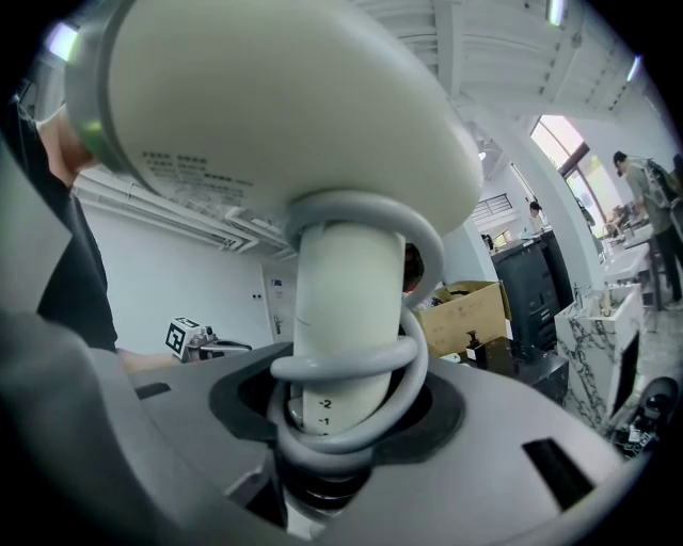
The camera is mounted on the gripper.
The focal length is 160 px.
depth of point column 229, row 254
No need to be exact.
Somewhere near 223 cm.
